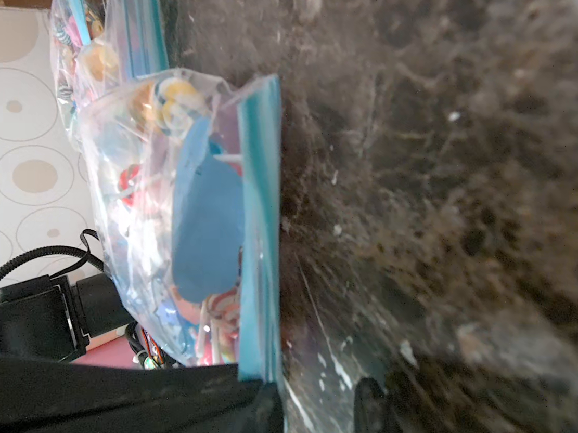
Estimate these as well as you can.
Query: How far should the end effector advance along its axis to be level with the ziploc bag at [161, 129]?
(A) 18.0 cm
(B) 11.1 cm
(C) 6.8 cm
Result: (C) 6.8 cm
Query: How much up-down offset separates the ziploc bag at [161, 129] from the TCP's approach line in the tool frame?
(A) 5.1 cm up
(B) 5.1 cm down
Result: (A) 5.1 cm up
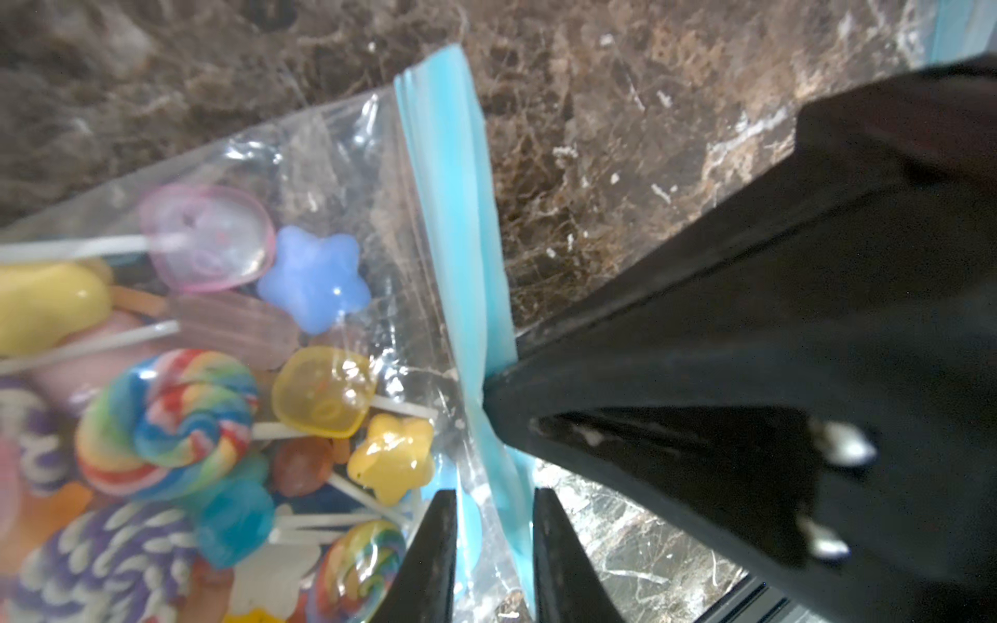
Query: How much up-down offset separates the ziploc bag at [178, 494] from the TCP's approach line in the tool frame?
(A) 2.8 cm down
(B) 2.8 cm up
Result: (B) 2.8 cm up
